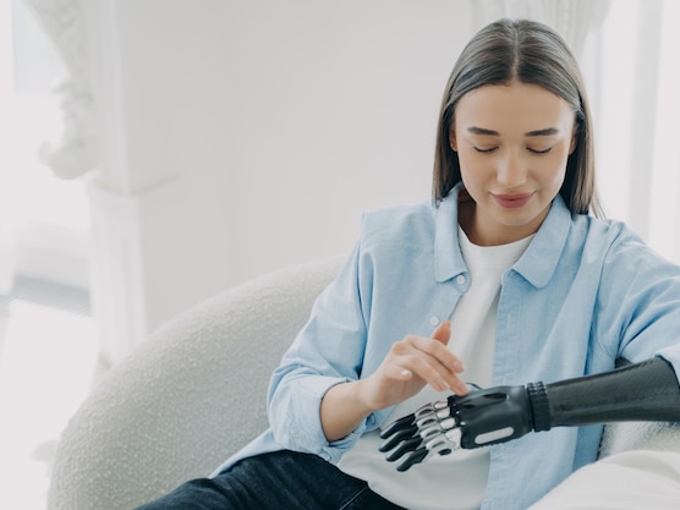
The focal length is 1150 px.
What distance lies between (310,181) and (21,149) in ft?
3.34

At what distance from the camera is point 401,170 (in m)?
2.32

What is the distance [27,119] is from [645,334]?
2.24 m

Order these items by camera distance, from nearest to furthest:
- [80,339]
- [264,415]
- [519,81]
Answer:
[519,81], [264,415], [80,339]

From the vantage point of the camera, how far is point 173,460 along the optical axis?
1.52m

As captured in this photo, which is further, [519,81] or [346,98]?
[346,98]

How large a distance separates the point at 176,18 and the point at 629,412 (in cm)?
150

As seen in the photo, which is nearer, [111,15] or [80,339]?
[111,15]

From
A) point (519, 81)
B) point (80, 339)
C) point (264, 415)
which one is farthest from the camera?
point (80, 339)

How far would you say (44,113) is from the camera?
307 centimetres

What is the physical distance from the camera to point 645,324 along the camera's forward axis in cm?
125

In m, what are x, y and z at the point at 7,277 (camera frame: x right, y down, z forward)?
(-0.85, 0.06, 2.93)

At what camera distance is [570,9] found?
1.77m

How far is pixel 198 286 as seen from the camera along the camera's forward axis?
2.61m

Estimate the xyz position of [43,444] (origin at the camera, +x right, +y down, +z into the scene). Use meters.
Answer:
(-0.61, 0.39, 2.34)

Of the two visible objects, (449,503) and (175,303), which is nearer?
(449,503)

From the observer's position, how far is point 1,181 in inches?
110

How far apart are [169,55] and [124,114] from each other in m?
0.16

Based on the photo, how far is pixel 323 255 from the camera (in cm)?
254

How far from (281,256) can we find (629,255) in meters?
1.39

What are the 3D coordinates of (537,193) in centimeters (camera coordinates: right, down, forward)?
(22, -7, 128)

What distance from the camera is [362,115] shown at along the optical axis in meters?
2.33

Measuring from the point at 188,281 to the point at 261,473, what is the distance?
1.22 metres
